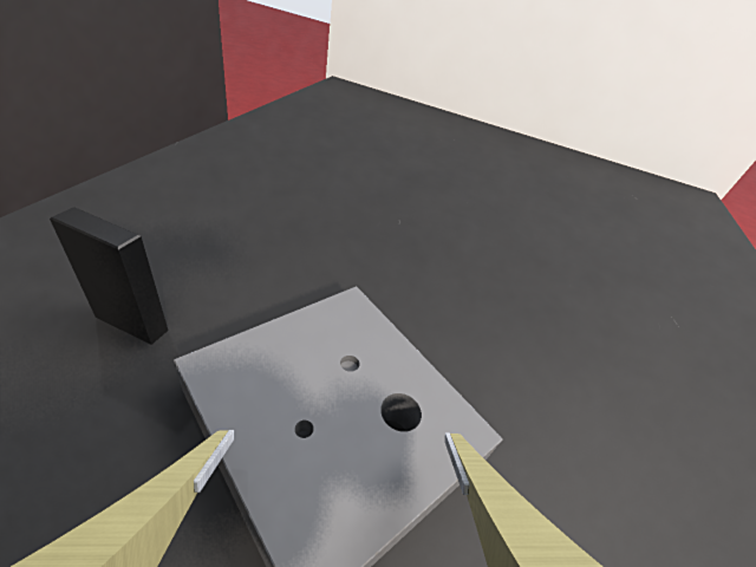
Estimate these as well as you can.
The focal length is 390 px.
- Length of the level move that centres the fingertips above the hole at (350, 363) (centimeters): 4.7 centimeters
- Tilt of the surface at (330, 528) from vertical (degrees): 90°
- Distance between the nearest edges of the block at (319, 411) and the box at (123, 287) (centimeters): 3.6 centimeters
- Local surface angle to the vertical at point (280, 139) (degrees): 90°
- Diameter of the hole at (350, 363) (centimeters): 1.0 centimeters
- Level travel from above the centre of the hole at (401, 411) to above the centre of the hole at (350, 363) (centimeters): 3.5 centimeters
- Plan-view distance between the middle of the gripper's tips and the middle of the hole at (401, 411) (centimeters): 3.7 centimeters
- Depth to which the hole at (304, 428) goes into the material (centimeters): 1.0 centimeters
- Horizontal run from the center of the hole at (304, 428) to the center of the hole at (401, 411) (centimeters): 4.5 centimeters
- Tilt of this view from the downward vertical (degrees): 49°
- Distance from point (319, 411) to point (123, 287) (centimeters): 11.4 centimeters
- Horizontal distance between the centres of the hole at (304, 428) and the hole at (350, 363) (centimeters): 4.1 centimeters
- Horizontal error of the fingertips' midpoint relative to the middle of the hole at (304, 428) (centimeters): 1.8 centimeters
